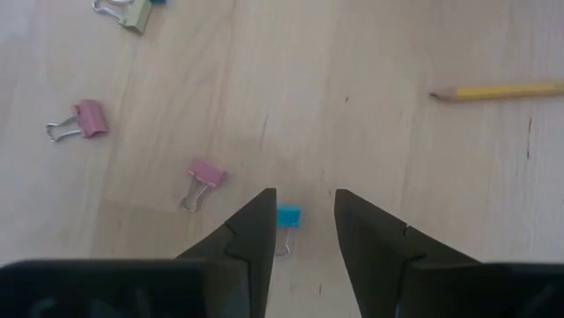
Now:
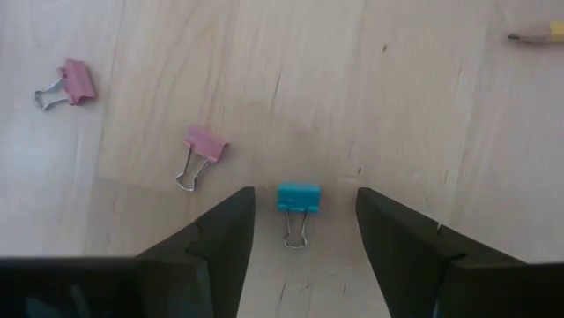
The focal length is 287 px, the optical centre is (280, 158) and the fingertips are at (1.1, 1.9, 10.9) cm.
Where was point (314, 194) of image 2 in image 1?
[295, 212]
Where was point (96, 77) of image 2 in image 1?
[107, 114]
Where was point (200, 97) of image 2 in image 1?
[201, 133]
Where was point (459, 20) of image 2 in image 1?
[398, 81]
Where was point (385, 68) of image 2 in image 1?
[347, 114]
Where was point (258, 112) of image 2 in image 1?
[249, 146]
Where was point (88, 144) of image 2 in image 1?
[97, 171]
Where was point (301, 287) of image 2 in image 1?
[286, 289]
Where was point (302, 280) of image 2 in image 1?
[287, 283]
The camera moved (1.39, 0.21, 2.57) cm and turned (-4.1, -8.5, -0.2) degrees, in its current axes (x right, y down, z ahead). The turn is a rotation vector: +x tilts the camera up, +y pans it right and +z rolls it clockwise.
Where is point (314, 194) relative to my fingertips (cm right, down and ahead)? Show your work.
Match in image 1: (295, 212)
Lens distortion: small
Corrected for the turn = (295, 212) rotated by (4.1, 8.5, 0.2) degrees = (338, 192)
Shift in x = 338 - 314 = 24 px
Pixels from centre = 338 - 280 = 58 px
Depth = (focal length · move right - pixels from centre · move ahead) / shift = (287 · 1.39 - 58 · 2.57) / 24 = (398.93 - 149.06) / 24 = 249.87 / 24 = 10.4 cm
Right of the camera = (x - centre x) · depth / focal length = (314 - 280) · 10.4 / 287 = 1.2 cm
Down from the camera = (y - centre y) · depth / focal length = (194 - 158) · 10.4 / 287 = 1.3 cm
From the fingertips = (right, down, depth) - fingertips = (1.2, 1.3, 10.4) - (1.1, 1.9, 10.9) = (0.1, -0.6, -0.5) cm
Would the fingertips close on that exact spot? yes
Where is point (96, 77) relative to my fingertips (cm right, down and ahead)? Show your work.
Match in image 1: (107, 114)
Lens distortion: small
Corrected for the turn = (107, 114) rotated by (4.1, 8.5, 0.2) degrees = (159, 96)
Shift in x = 159 - 96 = 63 px
Pixels from centre = 159 - 280 = -121 px
Depth = (focal length · move right - pixels from centre · move ahead) / shift = (287 · 1.39 - (-121) · 2.57) / 63 = (398.93 - (-310.97)) / 63 = 709.9 / 63 = 11.3 cm
Right of the camera = (x - centre x) · depth / focal length = (96 - 280) · 11.3 / 287 = -7.2 cm
Down from the camera = (y - centre y) · depth / focal length = (77 - 158) · 11.3 / 287 = -3.2 cm
From the fingertips = (right, down, depth) - fingertips = (-7.2, -3.2, 11.3) - (1.1, 1.9, 10.9) = (-8.3, -5.1, 0.4) cm
Would the fingertips close on that exact spot? no
